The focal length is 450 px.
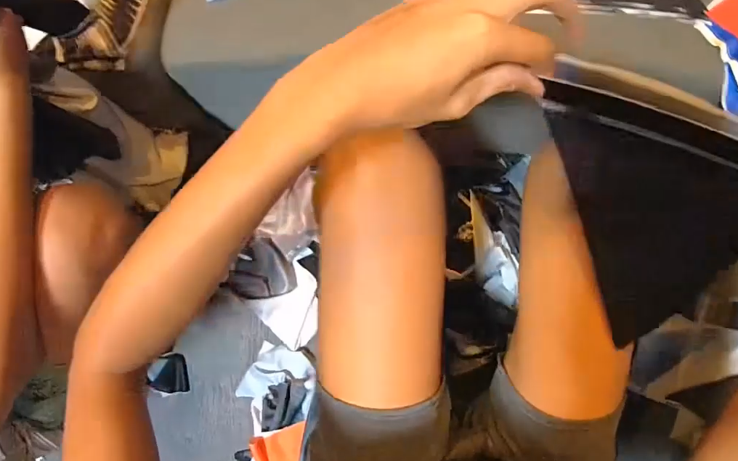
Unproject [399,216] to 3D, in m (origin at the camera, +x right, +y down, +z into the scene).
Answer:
(0.022, -0.010, 0.321)

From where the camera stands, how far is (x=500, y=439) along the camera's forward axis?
0.388 m

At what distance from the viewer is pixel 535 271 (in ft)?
1.146

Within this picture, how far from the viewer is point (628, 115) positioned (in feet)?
0.702

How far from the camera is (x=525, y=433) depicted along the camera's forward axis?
0.361 metres

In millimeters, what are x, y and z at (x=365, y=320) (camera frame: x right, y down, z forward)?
(-3, 68, 335)

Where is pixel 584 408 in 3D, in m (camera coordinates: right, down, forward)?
(0.179, 0.153, 0.325)

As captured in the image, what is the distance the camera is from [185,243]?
0.230m

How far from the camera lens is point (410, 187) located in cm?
32.3

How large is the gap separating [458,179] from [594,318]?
43.7 centimetres

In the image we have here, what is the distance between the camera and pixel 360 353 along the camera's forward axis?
0.340 metres

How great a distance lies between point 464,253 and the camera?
29.42 inches

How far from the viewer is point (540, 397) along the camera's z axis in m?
0.347
